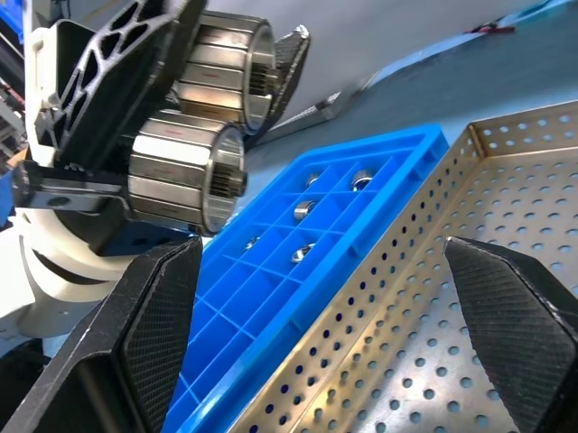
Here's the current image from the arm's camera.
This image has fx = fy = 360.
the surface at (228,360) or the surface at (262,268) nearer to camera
The closer one is the surface at (228,360).
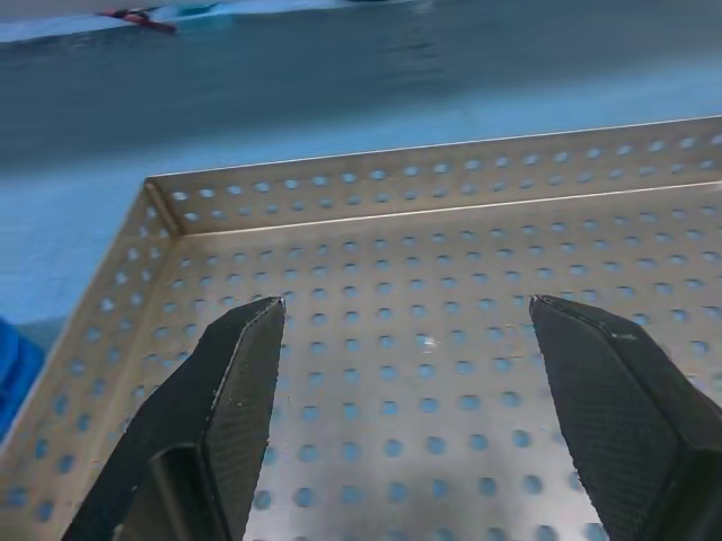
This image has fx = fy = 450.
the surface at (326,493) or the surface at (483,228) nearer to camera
The closer one is the surface at (326,493).
